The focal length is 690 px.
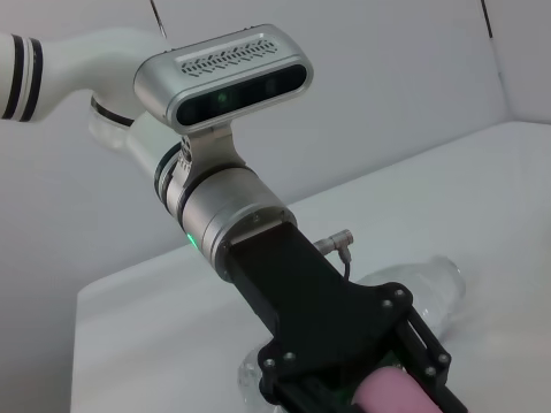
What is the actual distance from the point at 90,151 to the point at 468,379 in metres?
0.562

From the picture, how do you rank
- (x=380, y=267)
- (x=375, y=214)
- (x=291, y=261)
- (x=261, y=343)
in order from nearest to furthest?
(x=291, y=261) → (x=261, y=343) → (x=380, y=267) → (x=375, y=214)

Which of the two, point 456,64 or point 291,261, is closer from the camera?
point 291,261

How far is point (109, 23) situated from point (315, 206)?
31.9 cm

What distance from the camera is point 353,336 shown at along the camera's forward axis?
324mm

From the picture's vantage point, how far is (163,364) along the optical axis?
553 mm

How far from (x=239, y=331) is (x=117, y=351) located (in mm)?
117

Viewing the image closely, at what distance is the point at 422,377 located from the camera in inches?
12.70

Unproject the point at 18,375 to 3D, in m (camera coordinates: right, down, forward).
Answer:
(-0.309, 0.204, 0.860)

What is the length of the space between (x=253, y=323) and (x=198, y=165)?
20.2cm

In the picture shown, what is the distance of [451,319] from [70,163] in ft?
1.699

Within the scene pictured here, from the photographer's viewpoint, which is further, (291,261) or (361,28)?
(361,28)

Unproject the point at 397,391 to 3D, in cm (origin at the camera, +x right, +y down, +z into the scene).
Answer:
(5.3, 8.1, 30.7)

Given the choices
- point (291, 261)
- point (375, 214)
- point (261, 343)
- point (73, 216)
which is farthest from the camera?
point (73, 216)

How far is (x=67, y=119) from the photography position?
0.812 meters

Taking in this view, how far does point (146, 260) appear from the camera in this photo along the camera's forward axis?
87.3 cm

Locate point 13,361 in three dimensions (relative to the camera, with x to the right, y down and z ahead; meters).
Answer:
(-0.314, 0.186, 0.854)

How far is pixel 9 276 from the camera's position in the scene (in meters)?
0.834

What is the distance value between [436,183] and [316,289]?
0.461m

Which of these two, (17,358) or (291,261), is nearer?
(291,261)

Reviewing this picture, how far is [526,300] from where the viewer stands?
46.6 cm

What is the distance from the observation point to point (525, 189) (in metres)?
0.674

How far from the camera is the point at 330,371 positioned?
0.315m
